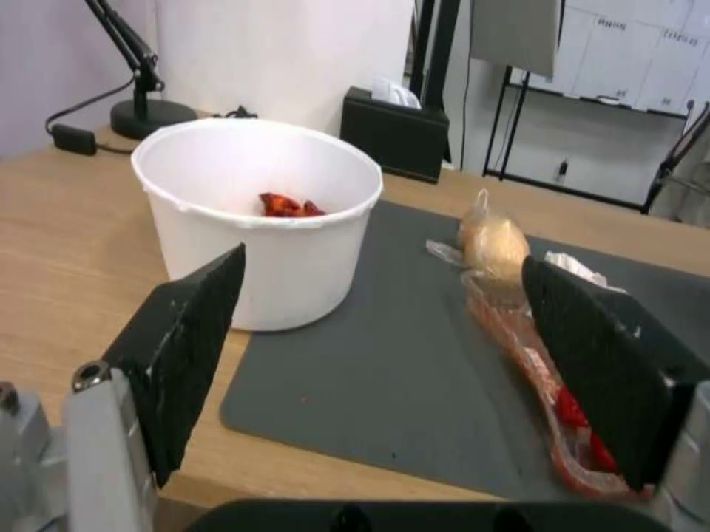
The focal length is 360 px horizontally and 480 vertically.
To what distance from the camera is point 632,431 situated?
7.9cm

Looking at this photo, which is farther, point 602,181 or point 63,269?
point 602,181

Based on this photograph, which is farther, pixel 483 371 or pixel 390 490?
pixel 483 371

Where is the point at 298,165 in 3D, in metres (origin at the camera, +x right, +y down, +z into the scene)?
(-0.071, -0.094, 0.447)

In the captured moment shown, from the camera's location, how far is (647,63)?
2515mm

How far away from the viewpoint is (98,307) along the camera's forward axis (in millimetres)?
307

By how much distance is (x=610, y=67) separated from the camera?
8.340 ft

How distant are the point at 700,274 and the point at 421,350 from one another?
0.57m

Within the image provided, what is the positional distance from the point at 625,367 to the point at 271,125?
426 millimetres

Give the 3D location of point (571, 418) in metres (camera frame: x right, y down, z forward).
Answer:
(0.165, 0.087, 0.271)

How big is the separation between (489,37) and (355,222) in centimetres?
187.3

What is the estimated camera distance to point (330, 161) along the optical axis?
1.411ft

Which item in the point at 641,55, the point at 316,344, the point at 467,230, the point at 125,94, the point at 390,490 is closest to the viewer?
the point at 390,490

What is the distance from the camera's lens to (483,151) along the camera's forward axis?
9.882 ft

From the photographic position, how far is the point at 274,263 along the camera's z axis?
277 millimetres

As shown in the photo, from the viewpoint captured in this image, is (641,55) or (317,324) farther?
(641,55)

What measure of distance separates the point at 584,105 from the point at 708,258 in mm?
2588

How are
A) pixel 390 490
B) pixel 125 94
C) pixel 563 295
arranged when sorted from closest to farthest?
pixel 563 295
pixel 390 490
pixel 125 94

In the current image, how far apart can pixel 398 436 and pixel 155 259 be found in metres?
0.28

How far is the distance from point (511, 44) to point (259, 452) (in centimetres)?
193.2

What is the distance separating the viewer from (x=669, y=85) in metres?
2.55

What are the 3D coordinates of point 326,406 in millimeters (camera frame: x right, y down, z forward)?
(-22, 79, 269)

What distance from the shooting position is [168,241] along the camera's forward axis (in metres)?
0.29
